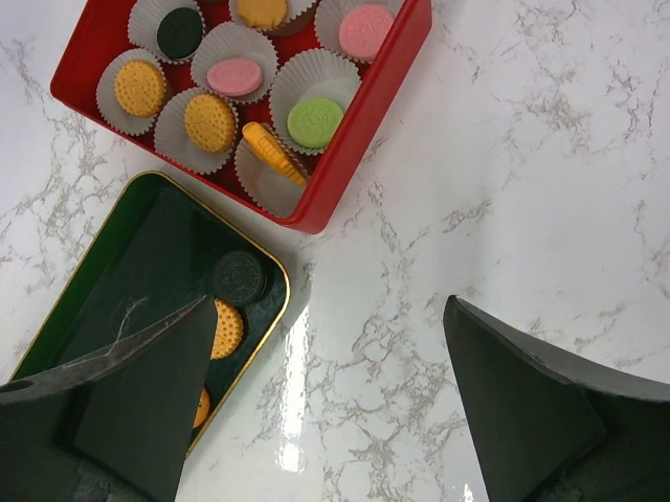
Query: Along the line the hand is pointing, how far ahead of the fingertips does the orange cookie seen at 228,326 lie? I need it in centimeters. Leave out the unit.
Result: 8.6
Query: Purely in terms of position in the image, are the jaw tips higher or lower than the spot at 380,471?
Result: higher
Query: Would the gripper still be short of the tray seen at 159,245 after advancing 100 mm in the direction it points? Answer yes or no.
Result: yes
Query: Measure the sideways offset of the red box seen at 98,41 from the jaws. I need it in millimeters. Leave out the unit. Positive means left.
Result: 196
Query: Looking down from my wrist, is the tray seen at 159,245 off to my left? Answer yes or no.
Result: yes
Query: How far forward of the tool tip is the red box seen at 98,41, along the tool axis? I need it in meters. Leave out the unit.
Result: 0.281
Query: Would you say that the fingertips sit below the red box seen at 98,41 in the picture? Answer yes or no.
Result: yes
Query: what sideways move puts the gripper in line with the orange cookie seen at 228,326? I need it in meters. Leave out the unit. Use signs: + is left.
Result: 0.081
